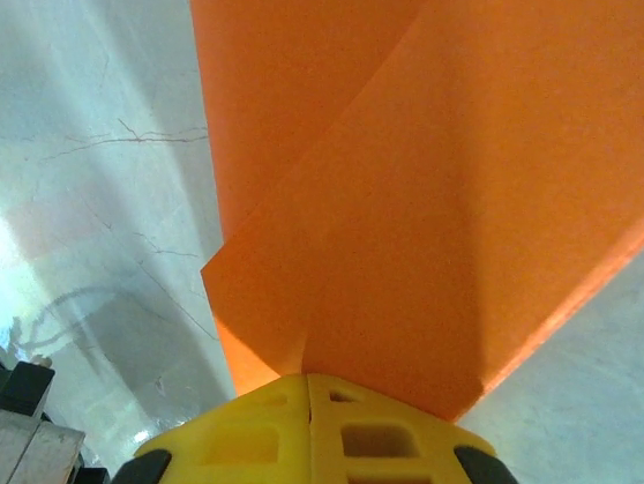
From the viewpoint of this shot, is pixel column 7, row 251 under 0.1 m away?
no
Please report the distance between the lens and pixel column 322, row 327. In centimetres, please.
approx. 8.0 cm
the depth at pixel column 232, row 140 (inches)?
approx. 3.0 in
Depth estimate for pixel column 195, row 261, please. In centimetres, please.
approx. 10.3 cm
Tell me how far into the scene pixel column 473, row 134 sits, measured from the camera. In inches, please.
approx. 2.0 in
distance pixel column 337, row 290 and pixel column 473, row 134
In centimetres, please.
approx. 3.4 cm
